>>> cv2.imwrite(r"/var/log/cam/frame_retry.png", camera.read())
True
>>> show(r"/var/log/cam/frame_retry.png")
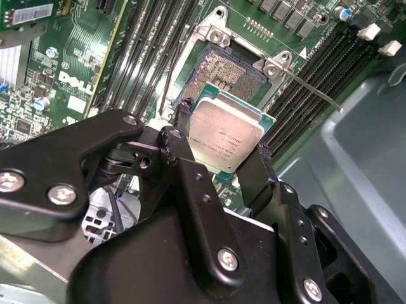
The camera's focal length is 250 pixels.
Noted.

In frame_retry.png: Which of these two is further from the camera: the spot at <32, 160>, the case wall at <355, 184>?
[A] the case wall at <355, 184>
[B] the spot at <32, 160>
A
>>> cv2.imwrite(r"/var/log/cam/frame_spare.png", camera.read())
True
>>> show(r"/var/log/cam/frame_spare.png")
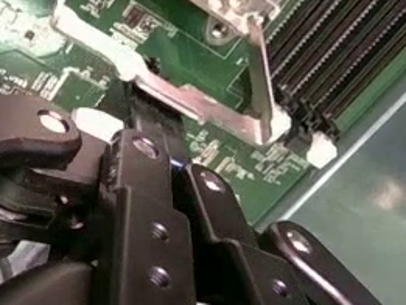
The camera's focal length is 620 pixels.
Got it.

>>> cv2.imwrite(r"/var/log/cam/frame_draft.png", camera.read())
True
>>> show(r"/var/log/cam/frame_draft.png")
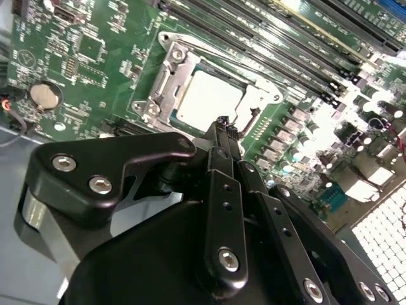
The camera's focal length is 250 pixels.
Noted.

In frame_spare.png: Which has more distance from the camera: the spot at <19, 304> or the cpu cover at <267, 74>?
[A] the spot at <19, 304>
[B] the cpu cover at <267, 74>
B
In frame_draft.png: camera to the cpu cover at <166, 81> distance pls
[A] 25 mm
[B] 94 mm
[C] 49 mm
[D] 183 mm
D
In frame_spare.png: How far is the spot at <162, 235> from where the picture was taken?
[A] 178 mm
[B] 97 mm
B
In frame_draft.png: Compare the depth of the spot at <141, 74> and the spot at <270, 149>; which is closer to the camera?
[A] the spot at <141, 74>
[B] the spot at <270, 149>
A
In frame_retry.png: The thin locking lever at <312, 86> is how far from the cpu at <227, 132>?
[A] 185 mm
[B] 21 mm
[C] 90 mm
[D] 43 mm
C
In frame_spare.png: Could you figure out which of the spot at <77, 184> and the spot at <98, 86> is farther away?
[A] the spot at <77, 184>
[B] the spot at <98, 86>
B
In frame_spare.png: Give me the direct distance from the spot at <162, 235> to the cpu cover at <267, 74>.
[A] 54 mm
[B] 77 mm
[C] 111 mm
C
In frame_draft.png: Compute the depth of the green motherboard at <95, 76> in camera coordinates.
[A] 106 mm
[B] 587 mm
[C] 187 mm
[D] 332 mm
C
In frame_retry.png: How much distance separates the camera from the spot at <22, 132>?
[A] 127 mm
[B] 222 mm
B
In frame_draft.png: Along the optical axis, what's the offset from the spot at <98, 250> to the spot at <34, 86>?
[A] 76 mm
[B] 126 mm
B
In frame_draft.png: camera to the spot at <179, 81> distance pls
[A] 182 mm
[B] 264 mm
A
